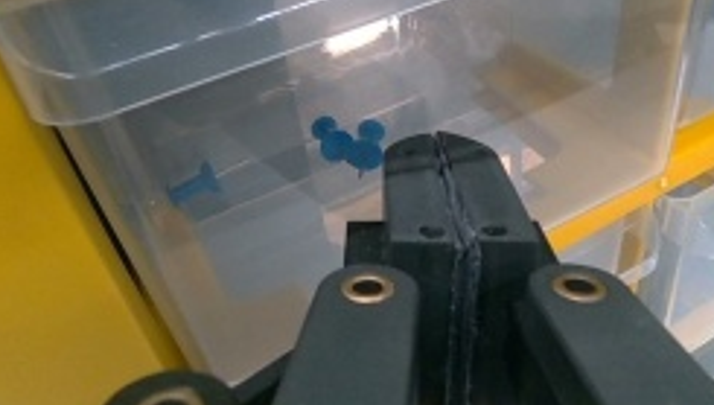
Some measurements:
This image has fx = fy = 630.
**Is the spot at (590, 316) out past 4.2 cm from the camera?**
Yes.

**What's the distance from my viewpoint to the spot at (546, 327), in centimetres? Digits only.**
7.0

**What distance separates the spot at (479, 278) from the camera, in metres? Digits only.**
0.084

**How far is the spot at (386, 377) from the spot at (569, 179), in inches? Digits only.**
3.6

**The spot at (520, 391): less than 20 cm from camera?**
Yes.

